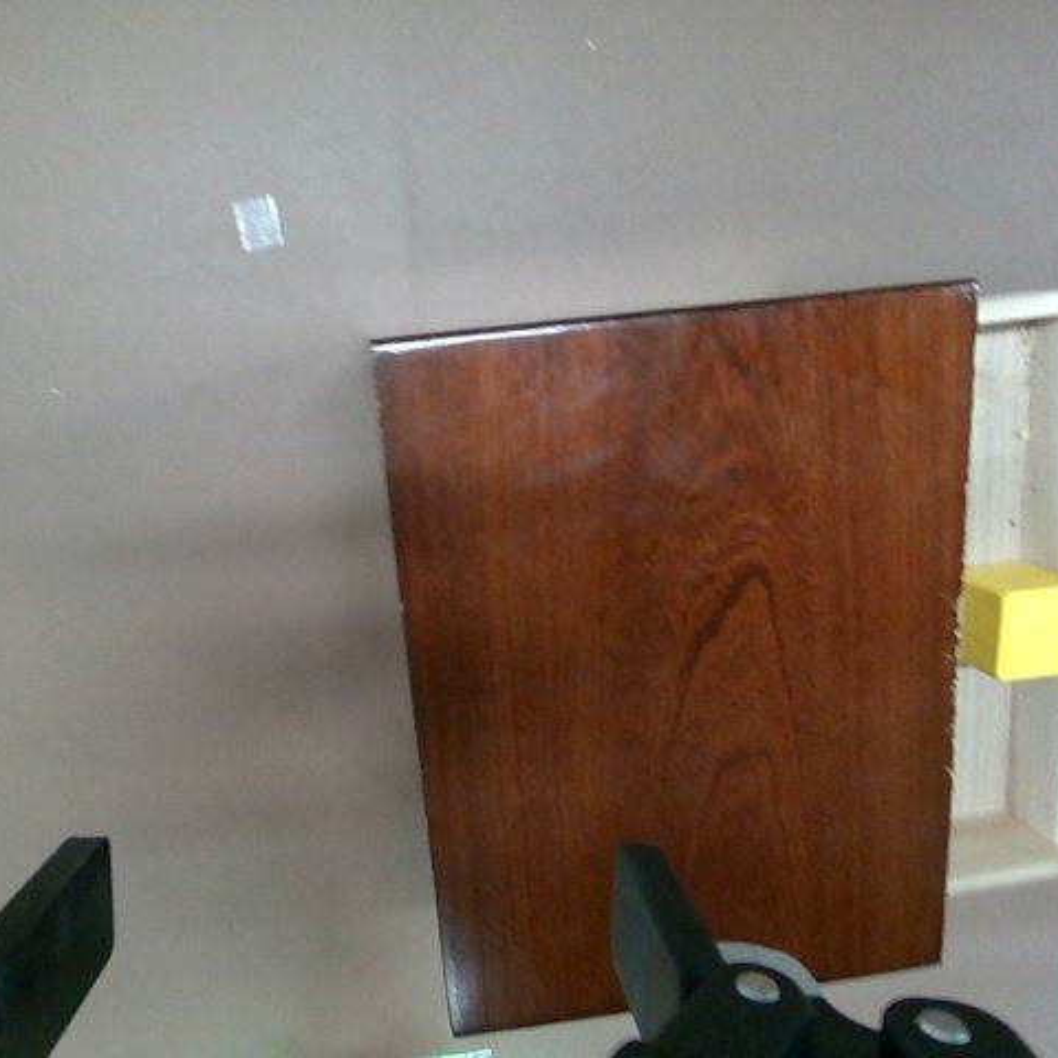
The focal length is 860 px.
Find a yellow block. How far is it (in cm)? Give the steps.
Pixel: (1021, 611)
Opposite edges: (1026, 565), (1026, 677)
Apparent span = 677 - 565 = 112 px
Real span ≈ 6.2 cm
Depth = focal length · real span / apparent span = 860 · 6.2 / 112 = 47.6 cm
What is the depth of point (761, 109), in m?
0.532
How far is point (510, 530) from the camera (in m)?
0.368
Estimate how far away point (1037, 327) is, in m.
0.448
